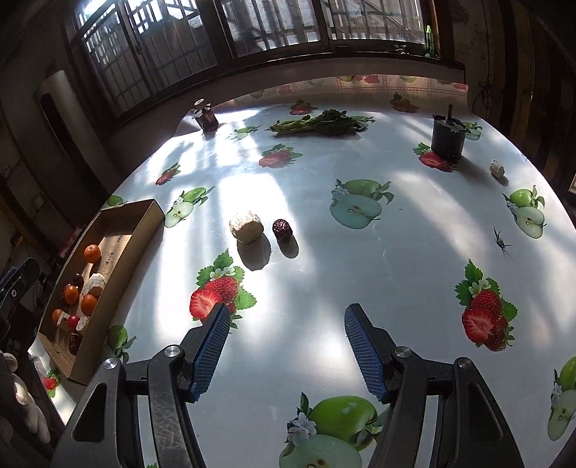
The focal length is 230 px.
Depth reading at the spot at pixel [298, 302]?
8 in
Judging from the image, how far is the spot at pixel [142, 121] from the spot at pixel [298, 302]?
73 in
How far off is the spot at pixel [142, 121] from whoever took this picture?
52 in
